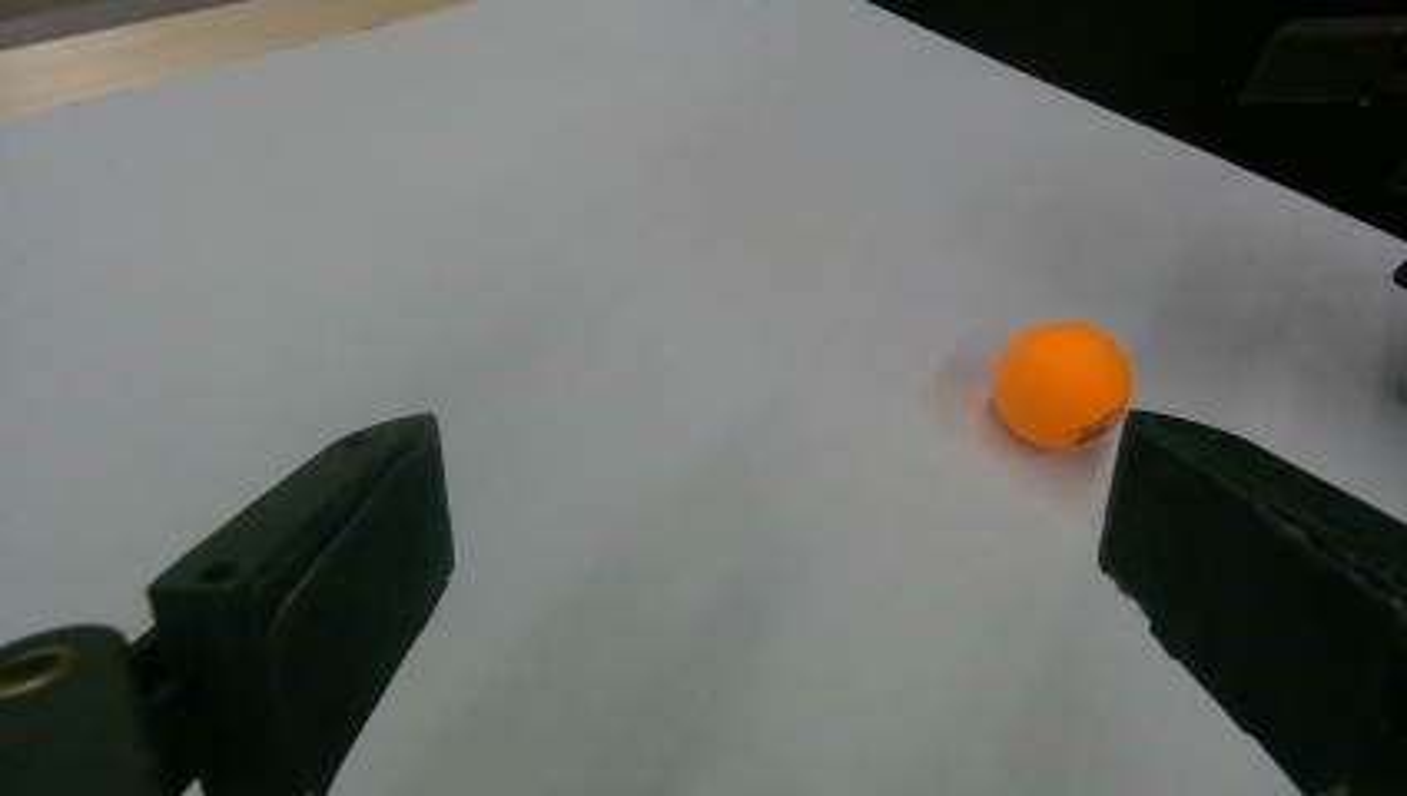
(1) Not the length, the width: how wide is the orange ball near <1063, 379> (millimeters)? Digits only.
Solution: 37
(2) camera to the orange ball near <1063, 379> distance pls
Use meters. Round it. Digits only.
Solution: 0.21
